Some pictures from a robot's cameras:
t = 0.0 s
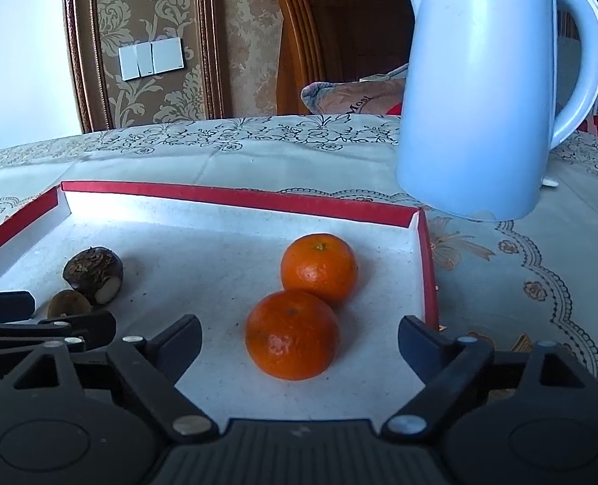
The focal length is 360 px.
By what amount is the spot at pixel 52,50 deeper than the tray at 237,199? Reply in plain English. Behind the tray at 237,199, at a greater camera distance, sits the spot at pixel 52,50, by 0.387m.
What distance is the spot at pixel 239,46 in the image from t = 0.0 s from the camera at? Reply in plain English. Seen from the camera, the spot at pixel 239,46 in the image from t = 0.0 s lies at a depth of 1.011m.
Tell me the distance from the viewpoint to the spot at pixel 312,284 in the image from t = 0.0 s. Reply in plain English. The distance between the camera and the spot at pixel 312,284 in the image from t = 0.0 s comes out to 0.188m.
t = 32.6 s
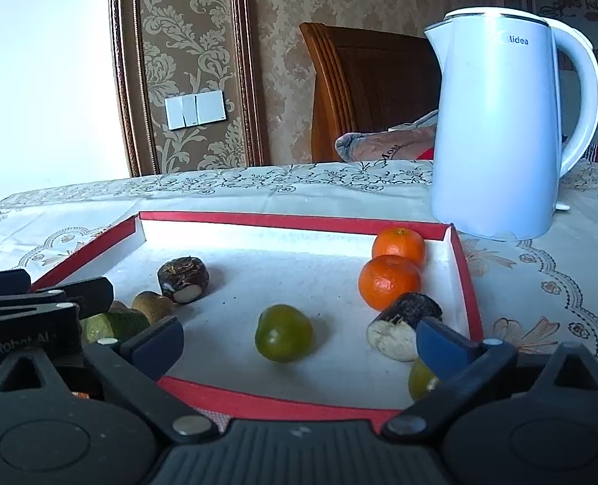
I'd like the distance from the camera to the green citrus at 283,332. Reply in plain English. The camera depth at the green citrus at 283,332 is 0.198m.
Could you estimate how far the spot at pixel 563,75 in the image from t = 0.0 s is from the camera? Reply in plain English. In camera coordinates, the spot at pixel 563,75 in the image from t = 0.0 s has a depth of 2.394m.
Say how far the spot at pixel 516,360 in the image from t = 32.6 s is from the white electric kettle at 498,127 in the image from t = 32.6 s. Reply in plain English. The spot at pixel 516,360 in the image from t = 32.6 s and the white electric kettle at 498,127 in the image from t = 32.6 s sit about 0.298m from each other.
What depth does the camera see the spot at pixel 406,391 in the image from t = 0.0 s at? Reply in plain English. The estimated depth of the spot at pixel 406,391 in the image from t = 0.0 s from the camera is 0.157m.
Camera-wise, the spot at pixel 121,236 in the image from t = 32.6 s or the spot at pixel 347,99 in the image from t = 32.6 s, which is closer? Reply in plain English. Of the two, the spot at pixel 121,236 in the image from t = 32.6 s and the spot at pixel 347,99 in the image from t = 32.6 s, the one nearest the camera is the spot at pixel 121,236 in the image from t = 32.6 s.
